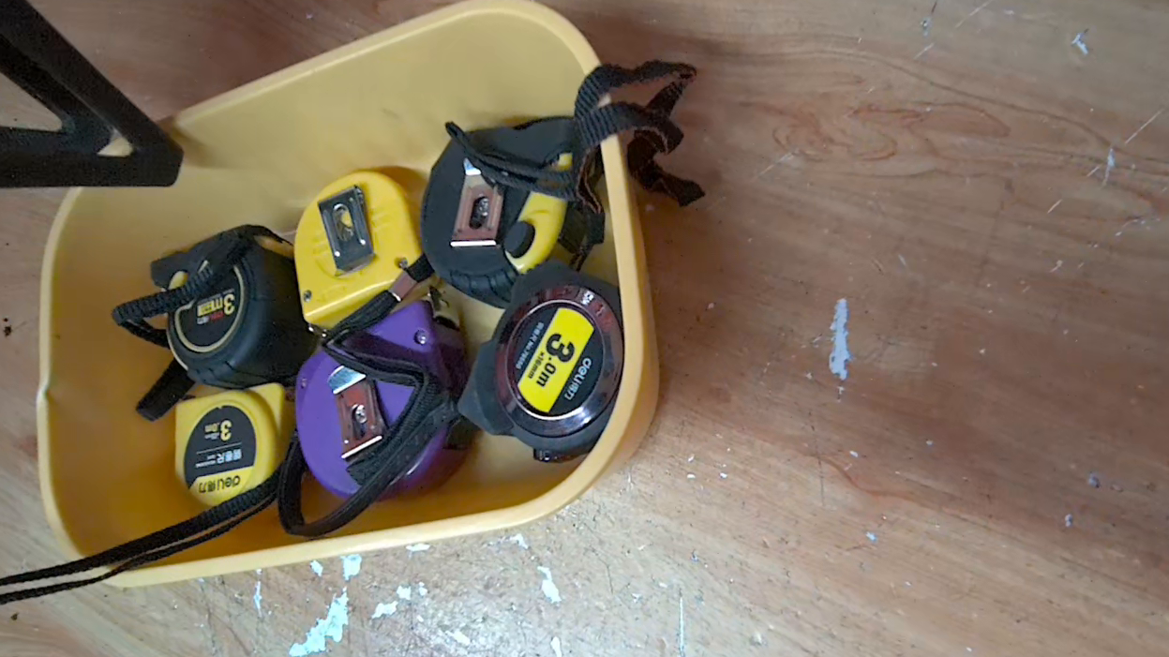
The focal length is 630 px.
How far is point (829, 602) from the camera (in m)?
0.224
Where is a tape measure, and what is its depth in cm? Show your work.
Pixel: (548, 365)
Opposite edges: (517, 438), (597, 278)
Size in pixels = sqrt((597 - 517)^2 + (438 - 278)^2) = 179 px
Real size: about 5.7 cm
Depth = focal length * real size / size in pixels = 630 * 5.7 / 179 = 20.1 cm
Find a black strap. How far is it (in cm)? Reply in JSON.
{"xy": [211, 522], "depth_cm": 24.4}
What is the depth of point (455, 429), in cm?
23.8
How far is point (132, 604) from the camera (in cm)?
30.8
